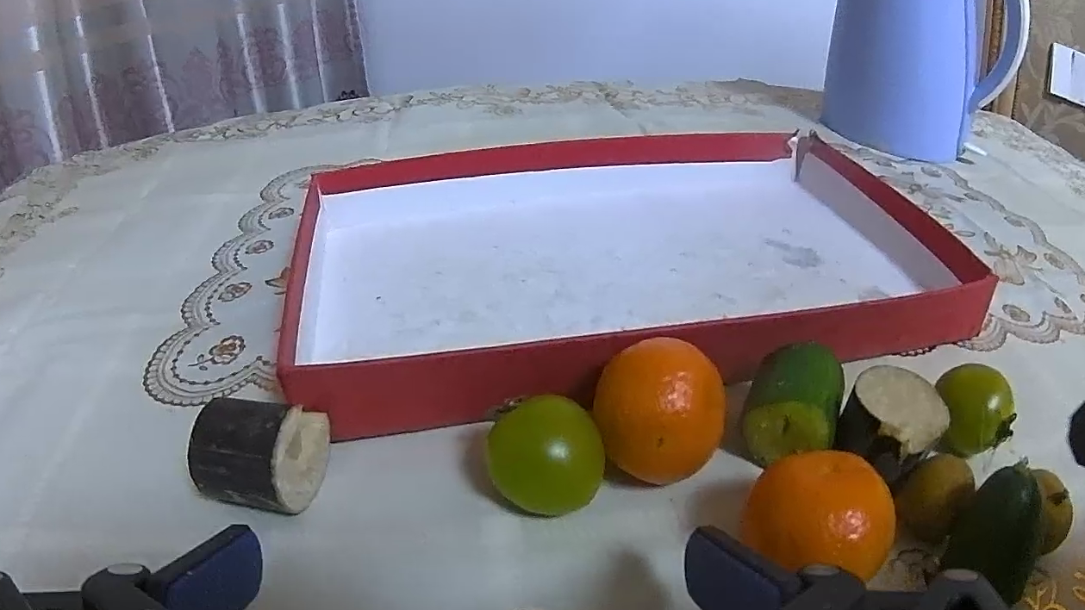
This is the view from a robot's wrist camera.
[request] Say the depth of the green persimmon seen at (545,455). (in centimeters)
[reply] That's 17.5 centimeters.
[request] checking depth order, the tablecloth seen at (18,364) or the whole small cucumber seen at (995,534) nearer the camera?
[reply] It looks like the whole small cucumber is nearer.
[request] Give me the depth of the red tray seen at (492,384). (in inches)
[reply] It's about 8.1 inches away.
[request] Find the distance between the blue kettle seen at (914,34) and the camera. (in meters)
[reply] It's about 0.397 meters away.
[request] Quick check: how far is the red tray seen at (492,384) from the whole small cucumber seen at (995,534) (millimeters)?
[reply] Close to 161 millimeters.
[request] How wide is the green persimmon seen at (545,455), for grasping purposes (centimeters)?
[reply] 3.3 centimeters
